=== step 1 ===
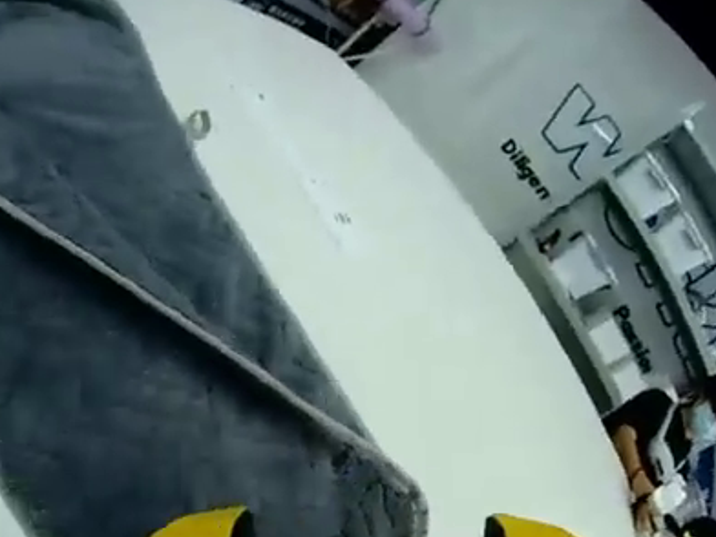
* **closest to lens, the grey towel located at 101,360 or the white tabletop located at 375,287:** grey towel
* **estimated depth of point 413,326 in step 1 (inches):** 13.4
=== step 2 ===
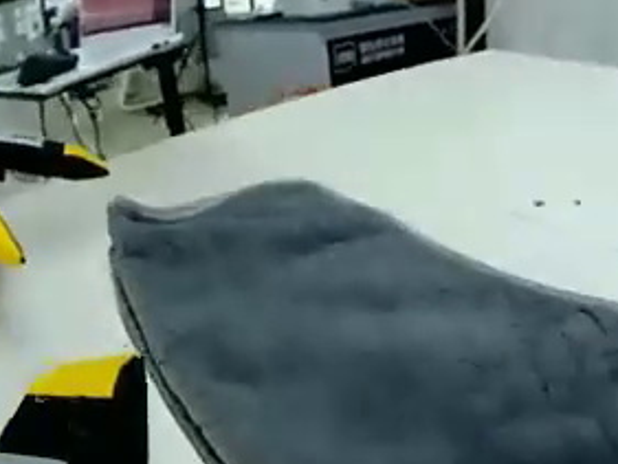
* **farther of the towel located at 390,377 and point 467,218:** point 467,218
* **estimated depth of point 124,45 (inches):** 25.4
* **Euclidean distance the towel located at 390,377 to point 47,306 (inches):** 10.8
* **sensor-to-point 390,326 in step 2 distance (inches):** 8.6
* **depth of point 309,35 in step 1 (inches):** 90.1
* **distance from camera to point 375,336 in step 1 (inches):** 11.4
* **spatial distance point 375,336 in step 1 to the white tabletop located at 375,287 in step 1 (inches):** 2.3
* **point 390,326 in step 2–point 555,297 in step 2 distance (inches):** 3.2
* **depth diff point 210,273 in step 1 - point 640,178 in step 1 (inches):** -49.8
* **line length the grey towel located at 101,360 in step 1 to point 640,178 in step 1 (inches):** 80.7
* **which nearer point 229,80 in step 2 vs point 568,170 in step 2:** point 568,170 in step 2
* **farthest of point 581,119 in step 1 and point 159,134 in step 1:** point 581,119 in step 1
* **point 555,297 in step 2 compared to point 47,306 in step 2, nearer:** point 555,297 in step 2
